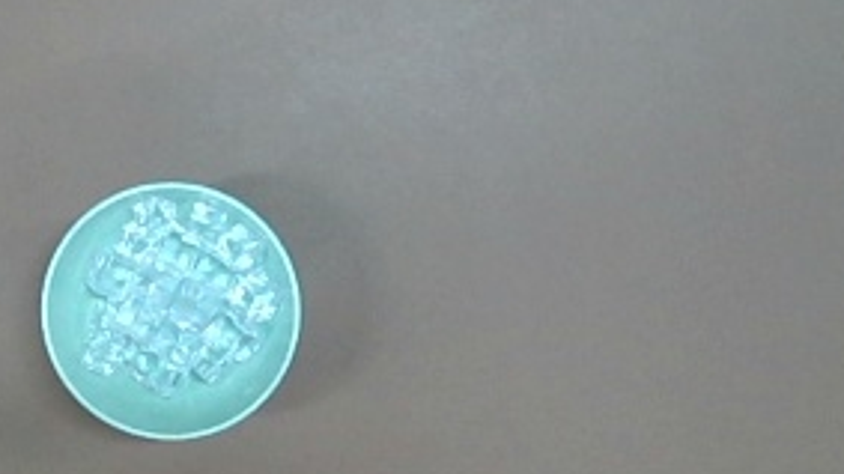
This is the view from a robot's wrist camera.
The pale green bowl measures 13.5 centimetres across.
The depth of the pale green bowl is 61.8 centimetres.
